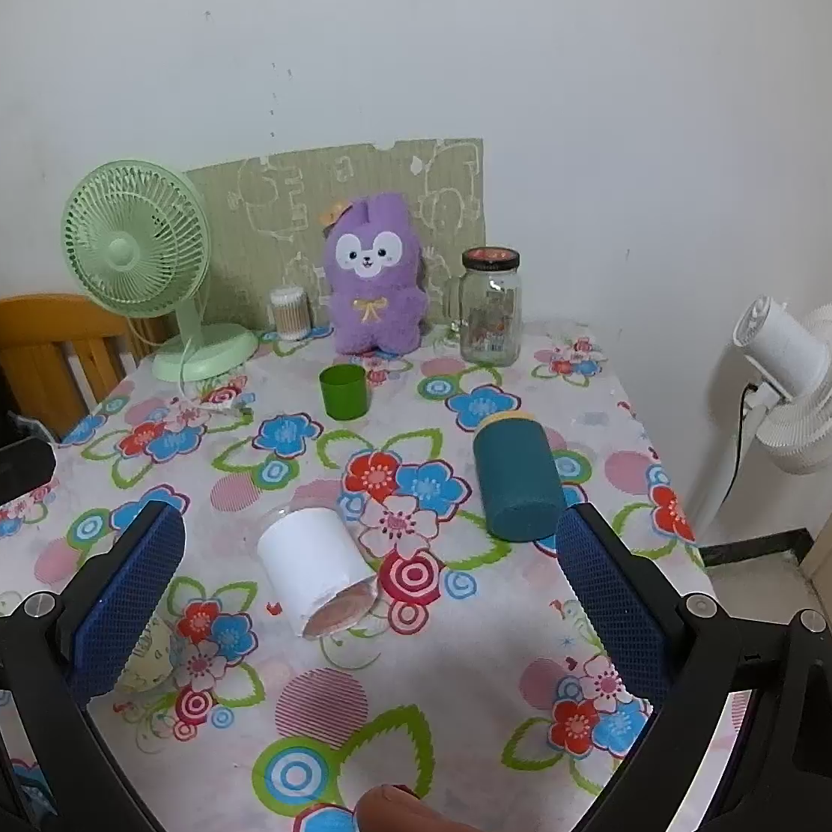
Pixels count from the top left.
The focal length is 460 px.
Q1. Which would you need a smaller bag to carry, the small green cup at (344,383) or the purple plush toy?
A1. the small green cup

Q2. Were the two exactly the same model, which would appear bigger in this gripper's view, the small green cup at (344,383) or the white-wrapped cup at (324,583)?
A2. the white-wrapped cup

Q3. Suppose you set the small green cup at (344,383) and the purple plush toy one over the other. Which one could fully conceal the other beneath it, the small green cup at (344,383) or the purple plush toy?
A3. the purple plush toy

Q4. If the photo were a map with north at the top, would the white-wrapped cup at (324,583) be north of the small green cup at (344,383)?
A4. no

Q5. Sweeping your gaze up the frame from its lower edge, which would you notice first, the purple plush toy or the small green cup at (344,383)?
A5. the small green cup

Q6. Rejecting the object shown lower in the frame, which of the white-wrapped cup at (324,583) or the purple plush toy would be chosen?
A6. the purple plush toy

